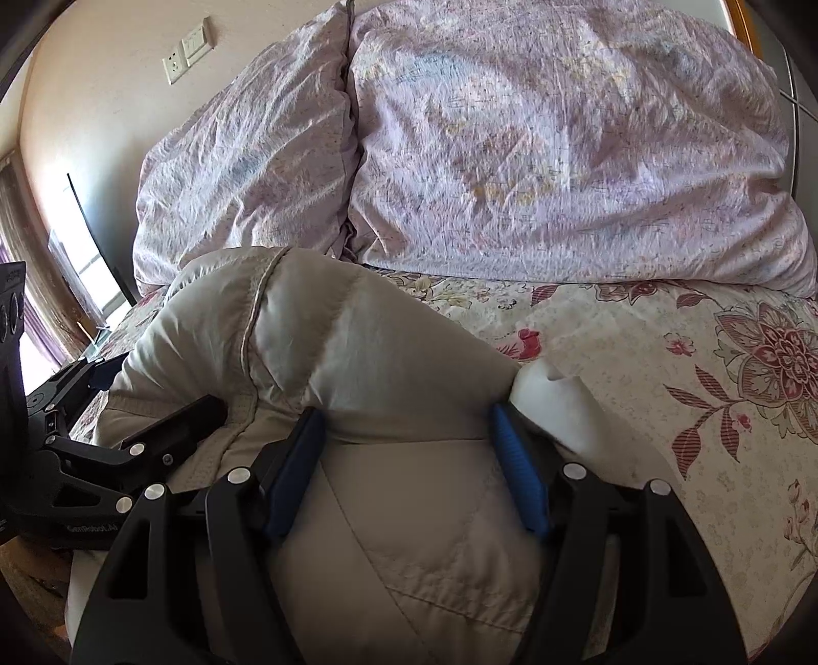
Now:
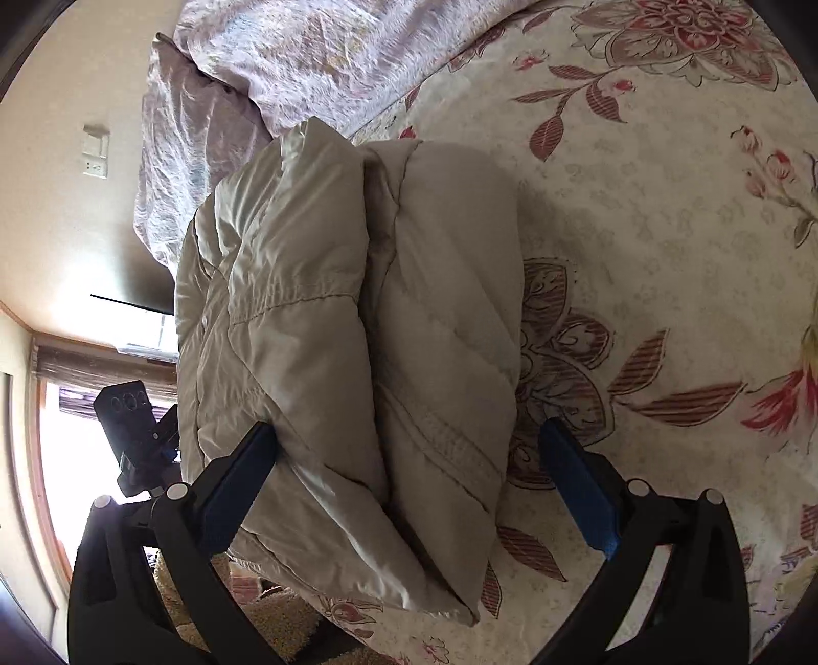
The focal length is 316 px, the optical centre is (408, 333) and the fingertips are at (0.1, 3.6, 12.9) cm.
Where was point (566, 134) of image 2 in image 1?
[701, 455]
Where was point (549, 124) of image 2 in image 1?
[689, 435]
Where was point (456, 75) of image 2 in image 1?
[602, 307]
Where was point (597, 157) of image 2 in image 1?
[716, 489]
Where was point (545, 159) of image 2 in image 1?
[684, 475]
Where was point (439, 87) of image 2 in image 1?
[580, 307]
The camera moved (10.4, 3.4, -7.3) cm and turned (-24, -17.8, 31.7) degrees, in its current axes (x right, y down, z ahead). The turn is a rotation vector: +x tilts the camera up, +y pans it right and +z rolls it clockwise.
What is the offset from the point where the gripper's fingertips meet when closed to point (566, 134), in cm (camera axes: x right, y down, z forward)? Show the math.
Same point in image 1: (701, 455)
Lens distortion: too large to triangulate
Depth: about 12.2 cm
Right of the camera: about 8.0 cm
Down from the camera: about -10.1 cm
From the fingertips = (right, down, depth) - fingertips = (8.0, -10.1, 12.2) - (0.1, 3.6, 12.9) = (7.9, -13.7, -0.7) cm
Would closing now pinch that exact spot? no
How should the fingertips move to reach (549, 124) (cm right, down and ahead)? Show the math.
Same point in image 1: (689, 435)
Lens distortion: too large to triangulate
Depth: about 12.9 cm
Right of the camera: about 7.6 cm
Down from the camera: about -11.2 cm
From the fingertips = (right, down, depth) - fingertips = (7.6, -11.2, 12.9) - (0.1, 3.6, 12.9) = (7.5, -14.8, 0.0) cm
Would closing now pinch that exact spot? no
